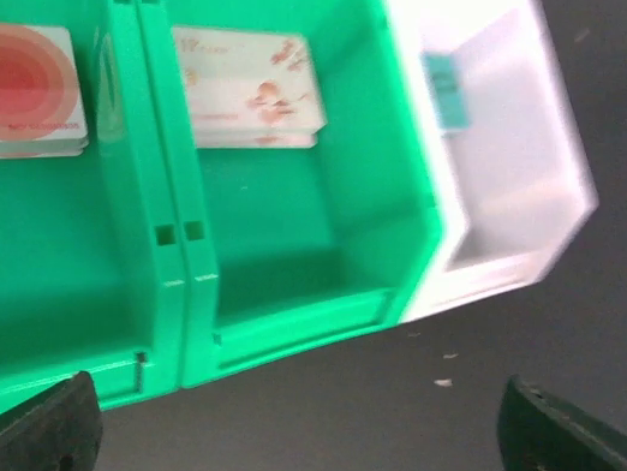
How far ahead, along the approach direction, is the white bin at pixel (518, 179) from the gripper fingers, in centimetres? Approximately 22.3 cm
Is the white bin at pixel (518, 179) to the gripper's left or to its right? Right
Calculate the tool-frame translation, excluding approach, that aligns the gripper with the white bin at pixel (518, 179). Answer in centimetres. Right: 14.0 cm / down: 2.3 cm
